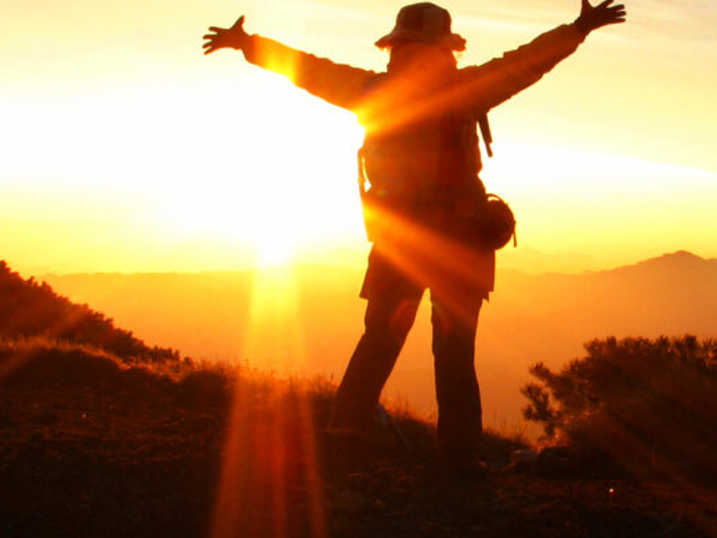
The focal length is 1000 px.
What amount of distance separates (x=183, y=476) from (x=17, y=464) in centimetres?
87

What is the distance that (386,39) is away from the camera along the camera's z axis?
20.3 feet

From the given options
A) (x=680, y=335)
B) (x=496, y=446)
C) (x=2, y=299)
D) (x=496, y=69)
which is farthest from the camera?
(x=2, y=299)

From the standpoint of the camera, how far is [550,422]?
875cm

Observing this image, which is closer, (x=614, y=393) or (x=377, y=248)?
(x=377, y=248)

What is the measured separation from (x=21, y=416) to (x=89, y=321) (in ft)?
20.6

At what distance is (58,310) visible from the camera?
1325cm

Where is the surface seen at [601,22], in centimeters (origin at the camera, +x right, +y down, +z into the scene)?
(139, -141, 558)

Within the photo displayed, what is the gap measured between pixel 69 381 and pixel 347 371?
2509 millimetres

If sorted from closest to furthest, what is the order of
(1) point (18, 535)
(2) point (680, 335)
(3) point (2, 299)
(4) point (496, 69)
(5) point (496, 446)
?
(1) point (18, 535), (4) point (496, 69), (5) point (496, 446), (2) point (680, 335), (3) point (2, 299)

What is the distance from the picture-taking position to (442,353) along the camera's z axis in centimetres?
612

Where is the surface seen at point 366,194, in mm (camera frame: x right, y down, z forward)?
(57, -470, 6298)

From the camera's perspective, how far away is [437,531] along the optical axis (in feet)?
16.3

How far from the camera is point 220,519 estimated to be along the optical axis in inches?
201

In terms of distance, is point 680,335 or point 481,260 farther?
point 680,335

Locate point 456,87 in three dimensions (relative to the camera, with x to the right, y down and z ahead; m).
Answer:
(0.58, -1.07, 5.84)

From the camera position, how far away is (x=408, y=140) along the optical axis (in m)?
6.03

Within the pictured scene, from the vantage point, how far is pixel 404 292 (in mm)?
6289

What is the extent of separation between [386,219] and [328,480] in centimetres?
160

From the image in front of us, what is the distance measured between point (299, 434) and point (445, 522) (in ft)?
5.84

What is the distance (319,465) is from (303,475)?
0.77 ft

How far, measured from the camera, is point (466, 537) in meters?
4.86

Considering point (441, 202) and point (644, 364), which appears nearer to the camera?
point (441, 202)
